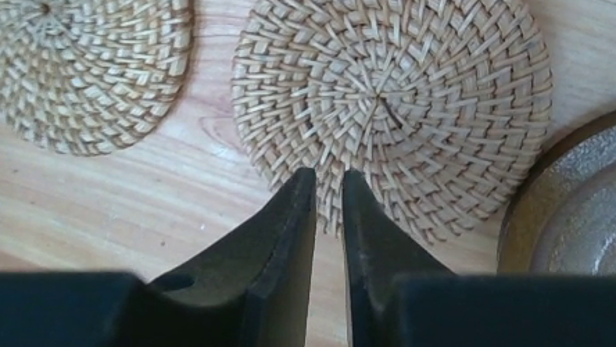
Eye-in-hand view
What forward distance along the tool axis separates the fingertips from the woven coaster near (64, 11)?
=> approximately 6.4 centimetres
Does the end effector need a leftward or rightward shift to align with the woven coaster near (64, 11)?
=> left
